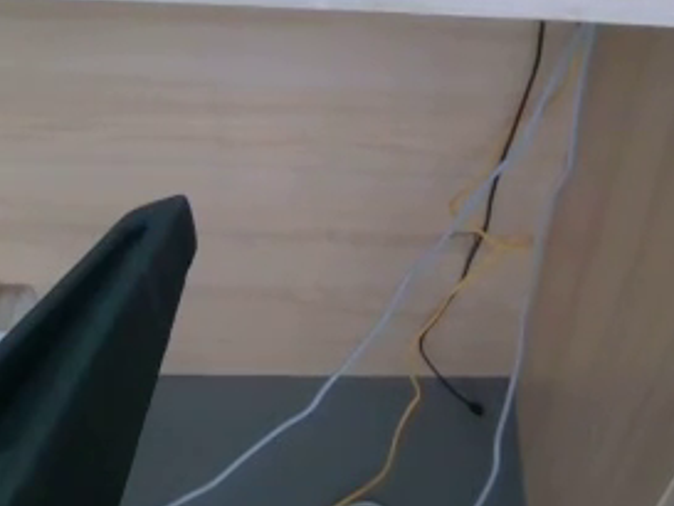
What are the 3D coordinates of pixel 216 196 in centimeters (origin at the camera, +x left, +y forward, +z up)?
(14.5, 105.8, 7.0)

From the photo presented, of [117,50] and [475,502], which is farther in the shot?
[475,502]

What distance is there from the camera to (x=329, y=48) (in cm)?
89.2

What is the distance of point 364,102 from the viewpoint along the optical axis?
93.8 centimetres

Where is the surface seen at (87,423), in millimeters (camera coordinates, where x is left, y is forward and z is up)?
(28, 98, -19)

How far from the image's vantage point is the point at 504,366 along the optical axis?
1263 mm

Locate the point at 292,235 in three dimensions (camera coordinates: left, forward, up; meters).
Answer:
(0.054, 1.097, 0.022)

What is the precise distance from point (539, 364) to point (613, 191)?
371 mm

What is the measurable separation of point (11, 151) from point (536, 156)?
61.7cm

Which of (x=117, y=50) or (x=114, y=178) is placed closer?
(x=117, y=50)

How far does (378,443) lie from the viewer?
1.224 m

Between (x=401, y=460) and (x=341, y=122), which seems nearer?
(x=341, y=122)

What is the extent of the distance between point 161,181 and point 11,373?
0.971 metres

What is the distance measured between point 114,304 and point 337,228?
3.200ft

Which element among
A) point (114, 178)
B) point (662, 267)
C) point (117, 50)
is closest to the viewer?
point (662, 267)

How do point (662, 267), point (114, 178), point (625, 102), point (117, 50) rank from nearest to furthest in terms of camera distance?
point (662, 267) → point (625, 102) → point (117, 50) → point (114, 178)

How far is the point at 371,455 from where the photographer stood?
3.981 ft

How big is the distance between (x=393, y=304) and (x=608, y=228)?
44.9 cm

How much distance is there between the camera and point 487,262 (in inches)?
43.38

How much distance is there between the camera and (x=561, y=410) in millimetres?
954

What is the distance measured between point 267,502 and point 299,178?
46.7 cm

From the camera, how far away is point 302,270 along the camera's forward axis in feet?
3.754

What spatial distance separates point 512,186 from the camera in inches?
39.39
